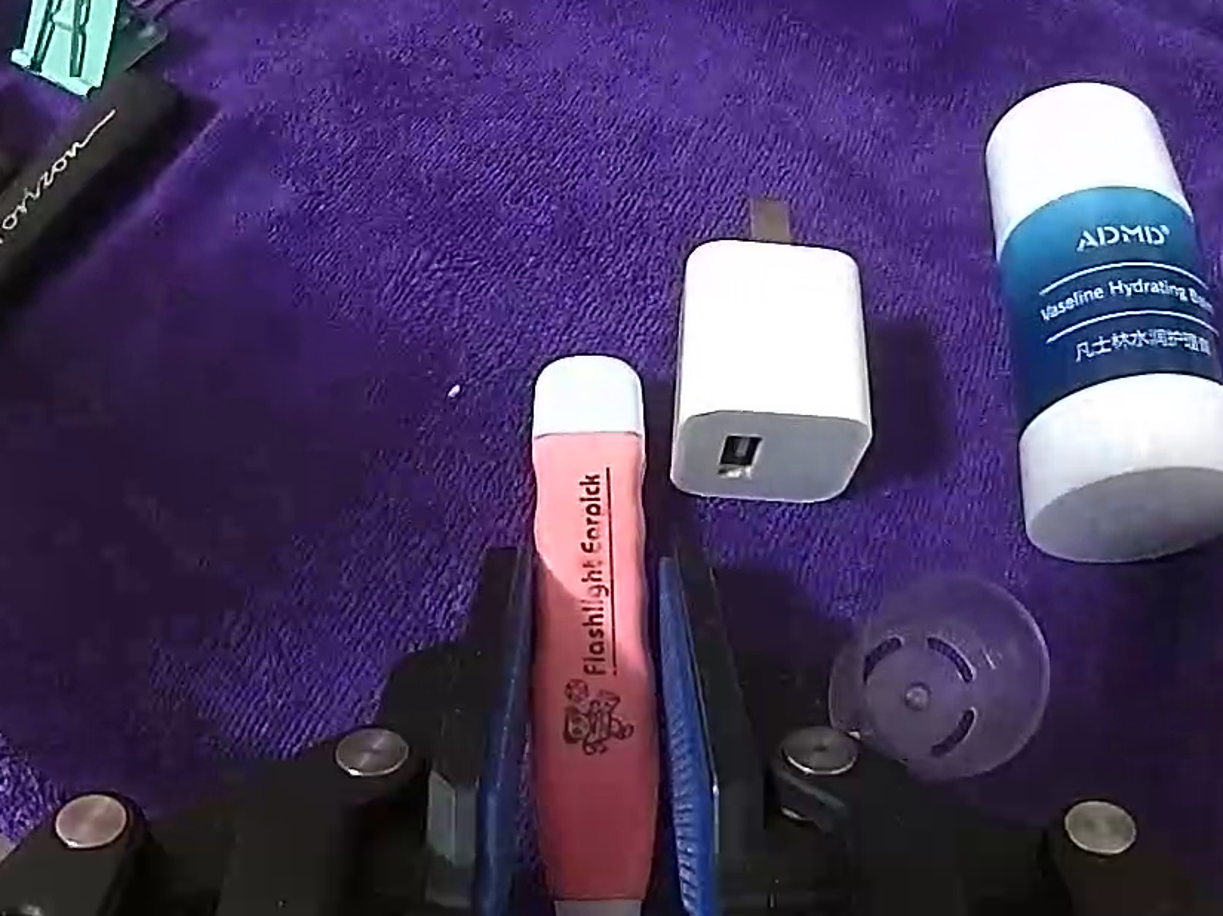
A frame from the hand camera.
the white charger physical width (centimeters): 2.5
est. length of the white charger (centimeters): 4.4
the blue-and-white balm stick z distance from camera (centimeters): 11.5
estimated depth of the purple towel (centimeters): 18.3
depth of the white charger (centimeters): 11.8
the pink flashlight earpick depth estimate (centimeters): 11.3
